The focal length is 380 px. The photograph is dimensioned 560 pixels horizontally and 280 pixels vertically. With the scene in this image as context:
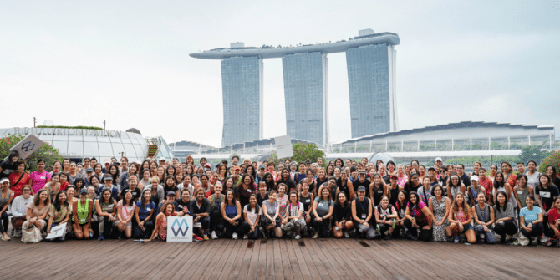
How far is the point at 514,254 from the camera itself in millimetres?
6969

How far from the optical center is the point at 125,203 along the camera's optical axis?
333 inches

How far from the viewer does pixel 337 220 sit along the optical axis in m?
8.77

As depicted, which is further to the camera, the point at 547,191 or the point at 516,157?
the point at 516,157

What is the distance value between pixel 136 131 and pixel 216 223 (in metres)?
39.8

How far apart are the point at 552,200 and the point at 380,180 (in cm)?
354

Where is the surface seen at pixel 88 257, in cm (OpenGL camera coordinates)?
(-336, -207, -661)

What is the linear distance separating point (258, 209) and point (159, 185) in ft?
7.76

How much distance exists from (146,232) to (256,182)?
3.10 meters

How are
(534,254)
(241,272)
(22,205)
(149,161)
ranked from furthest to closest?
(149,161) > (22,205) > (534,254) > (241,272)

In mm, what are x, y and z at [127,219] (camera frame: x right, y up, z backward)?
(-3387, -1763, -8375)

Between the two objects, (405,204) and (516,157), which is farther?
(516,157)

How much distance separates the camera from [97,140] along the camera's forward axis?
3388 cm

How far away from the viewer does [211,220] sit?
862 centimetres

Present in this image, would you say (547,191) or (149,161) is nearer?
(547,191)

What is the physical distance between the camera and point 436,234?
827cm

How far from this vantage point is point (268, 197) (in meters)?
8.88

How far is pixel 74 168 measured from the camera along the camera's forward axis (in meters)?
9.54

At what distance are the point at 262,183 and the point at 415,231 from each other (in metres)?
3.63

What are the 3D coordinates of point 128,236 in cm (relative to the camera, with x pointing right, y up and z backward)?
(-338, -214, -841)

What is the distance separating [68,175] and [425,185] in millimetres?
8443

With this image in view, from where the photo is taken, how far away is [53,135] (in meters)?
31.9

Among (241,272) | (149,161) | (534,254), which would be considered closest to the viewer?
(241,272)
